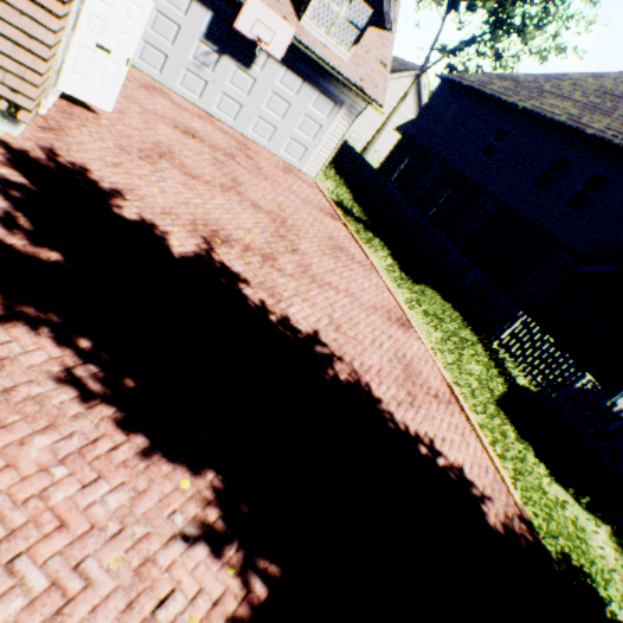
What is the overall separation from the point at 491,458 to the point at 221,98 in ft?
45.9

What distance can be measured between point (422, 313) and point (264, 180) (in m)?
6.18

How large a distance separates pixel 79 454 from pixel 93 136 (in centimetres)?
689

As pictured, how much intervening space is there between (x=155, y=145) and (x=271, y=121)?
7546 mm

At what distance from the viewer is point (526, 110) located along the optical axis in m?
21.3

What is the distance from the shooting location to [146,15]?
8521mm

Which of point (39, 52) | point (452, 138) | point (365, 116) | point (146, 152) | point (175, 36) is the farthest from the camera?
point (365, 116)

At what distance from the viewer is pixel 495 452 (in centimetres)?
960

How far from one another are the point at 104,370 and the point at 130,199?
3938 mm

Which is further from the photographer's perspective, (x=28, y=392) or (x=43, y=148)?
(x=43, y=148)

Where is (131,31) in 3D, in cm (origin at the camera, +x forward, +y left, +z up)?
(853, 351, 538)

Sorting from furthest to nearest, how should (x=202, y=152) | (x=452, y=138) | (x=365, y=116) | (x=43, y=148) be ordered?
(x=365, y=116) > (x=452, y=138) > (x=202, y=152) > (x=43, y=148)

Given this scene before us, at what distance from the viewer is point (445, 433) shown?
8679mm

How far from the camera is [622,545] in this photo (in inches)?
375

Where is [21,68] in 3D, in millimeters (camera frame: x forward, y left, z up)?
(6079, 4132, 3437)

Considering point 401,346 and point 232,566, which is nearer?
point 232,566

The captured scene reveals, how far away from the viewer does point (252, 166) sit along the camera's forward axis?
46.6ft

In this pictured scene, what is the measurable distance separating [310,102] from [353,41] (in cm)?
234

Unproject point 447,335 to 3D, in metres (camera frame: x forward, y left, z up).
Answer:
(12.79, -3.66, -0.71)

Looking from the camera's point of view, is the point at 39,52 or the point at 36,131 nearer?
the point at 39,52

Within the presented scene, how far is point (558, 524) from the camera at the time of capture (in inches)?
354

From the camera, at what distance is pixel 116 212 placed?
22.6ft

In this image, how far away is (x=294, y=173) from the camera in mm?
17339
